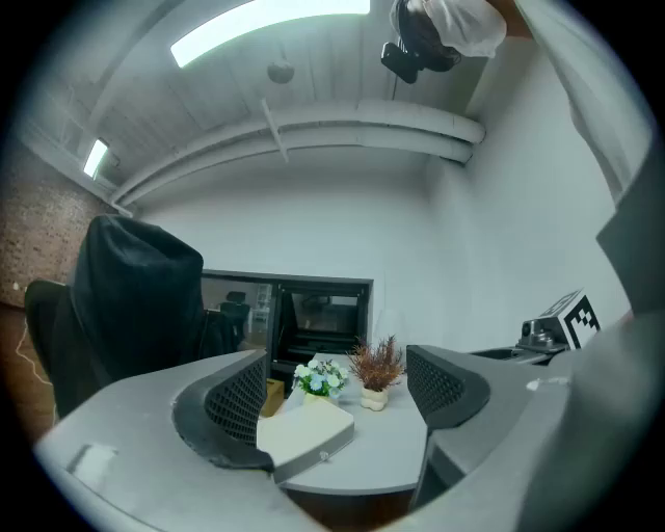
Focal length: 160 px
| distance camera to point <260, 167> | 1.567 m |
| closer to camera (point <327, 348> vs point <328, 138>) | point <328, 138> |
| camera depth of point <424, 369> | 0.067 m |
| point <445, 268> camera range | 1.133 m |
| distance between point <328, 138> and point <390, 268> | 1.167 m |
